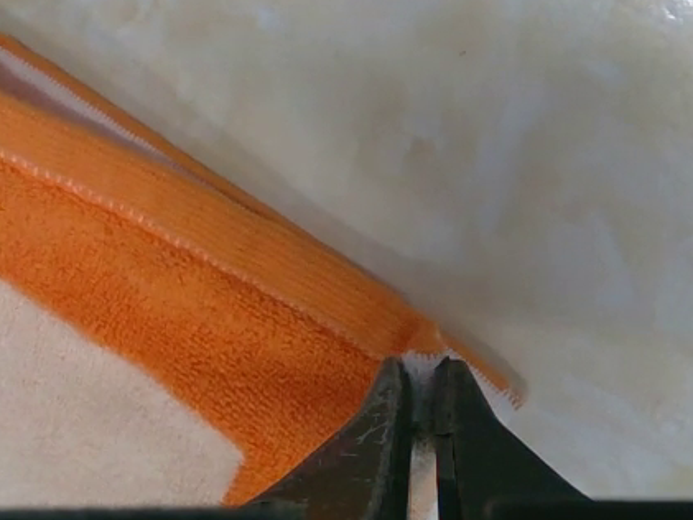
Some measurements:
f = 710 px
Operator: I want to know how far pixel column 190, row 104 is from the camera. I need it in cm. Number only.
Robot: 17.5
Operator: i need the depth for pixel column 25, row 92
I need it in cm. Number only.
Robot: 18.1
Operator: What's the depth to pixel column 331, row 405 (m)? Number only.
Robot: 0.171
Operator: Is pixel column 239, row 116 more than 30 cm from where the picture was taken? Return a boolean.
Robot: false
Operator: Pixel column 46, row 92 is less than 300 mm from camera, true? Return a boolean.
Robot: true
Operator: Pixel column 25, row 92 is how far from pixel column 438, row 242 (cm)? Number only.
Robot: 10.4
